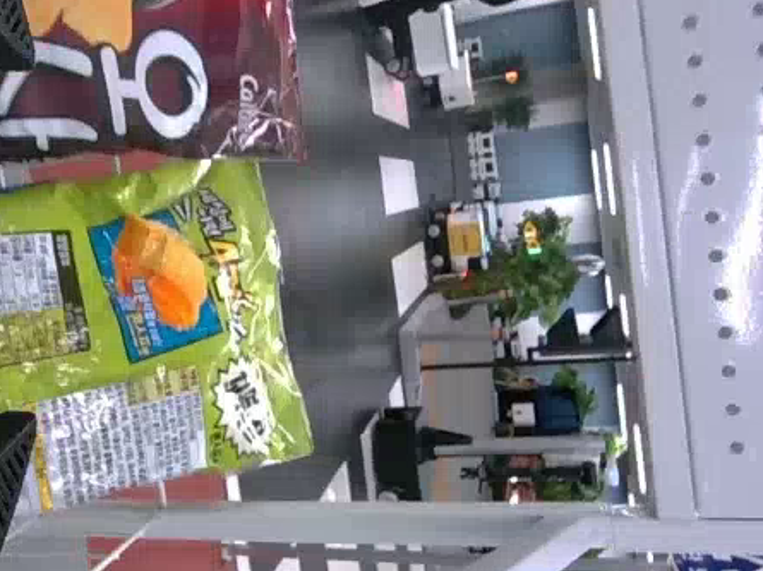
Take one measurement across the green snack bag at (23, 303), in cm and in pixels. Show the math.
Physical size ~ 14.0 cm
Edges: (14, 192), (40, 508)
Apparent size = sqrt((40 - 14)**2 + (508 - 192)**2) = 317 px
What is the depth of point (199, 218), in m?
0.34
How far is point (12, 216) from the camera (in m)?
0.30
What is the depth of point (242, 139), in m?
0.34
